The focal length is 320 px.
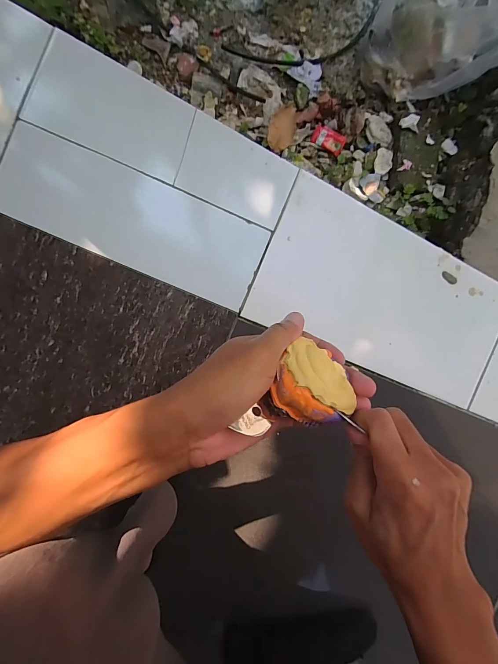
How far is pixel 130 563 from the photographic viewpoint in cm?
23.4

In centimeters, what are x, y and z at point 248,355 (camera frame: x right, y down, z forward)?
(0.0, 1.5, 19.6)

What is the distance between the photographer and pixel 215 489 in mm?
502

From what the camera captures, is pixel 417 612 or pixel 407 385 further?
pixel 407 385

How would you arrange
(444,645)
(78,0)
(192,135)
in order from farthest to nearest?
(78,0) → (192,135) → (444,645)

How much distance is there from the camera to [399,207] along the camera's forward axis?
0.617m

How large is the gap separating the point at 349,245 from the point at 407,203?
0.766 ft

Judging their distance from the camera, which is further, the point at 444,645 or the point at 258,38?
the point at 258,38

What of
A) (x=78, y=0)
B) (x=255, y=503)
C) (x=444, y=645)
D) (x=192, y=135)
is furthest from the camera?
(x=78, y=0)

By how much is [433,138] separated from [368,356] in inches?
17.69

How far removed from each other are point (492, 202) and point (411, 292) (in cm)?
20.0

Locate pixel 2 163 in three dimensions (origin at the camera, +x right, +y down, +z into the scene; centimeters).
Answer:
(-35.7, -24.5, 46.1)

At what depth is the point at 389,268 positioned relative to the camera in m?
0.498

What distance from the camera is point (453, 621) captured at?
0.200 m

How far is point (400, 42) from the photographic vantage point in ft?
1.867

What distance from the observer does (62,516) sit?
19.9cm

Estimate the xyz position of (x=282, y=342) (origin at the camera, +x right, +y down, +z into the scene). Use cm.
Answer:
(2.3, 0.7, 21.8)

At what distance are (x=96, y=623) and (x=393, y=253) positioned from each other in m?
0.526

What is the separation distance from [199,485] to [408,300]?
43.8 cm

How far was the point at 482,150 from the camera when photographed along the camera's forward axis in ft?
1.840

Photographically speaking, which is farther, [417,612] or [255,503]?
[255,503]

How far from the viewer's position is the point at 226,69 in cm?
64.0

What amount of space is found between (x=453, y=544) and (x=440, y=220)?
0.564 metres
